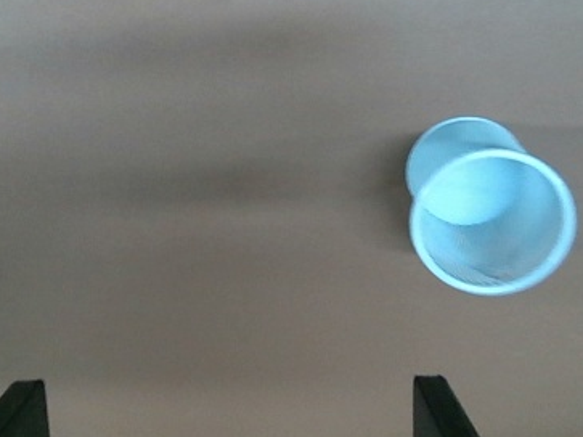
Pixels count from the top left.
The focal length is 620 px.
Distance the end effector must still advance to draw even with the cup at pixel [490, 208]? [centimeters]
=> Approx. 28.1 cm.
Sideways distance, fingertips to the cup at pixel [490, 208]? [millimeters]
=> Right by 170 mm.
